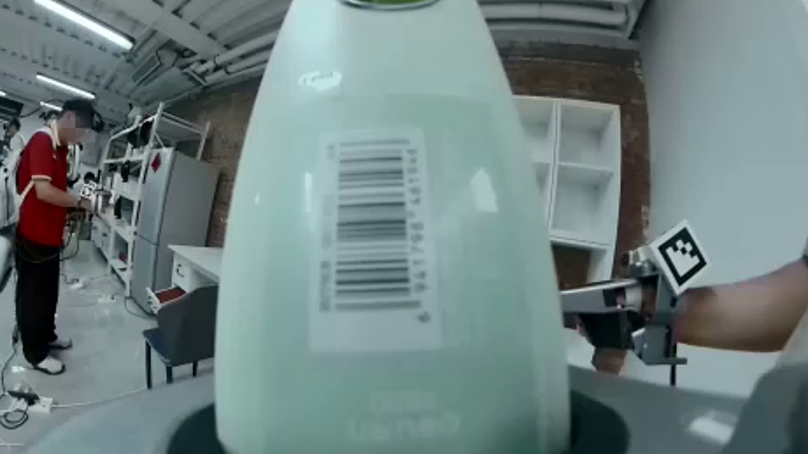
What gripper opening do I need for the barcode label located at (374, 300) in mm? I'd put it at 33 millimetres.
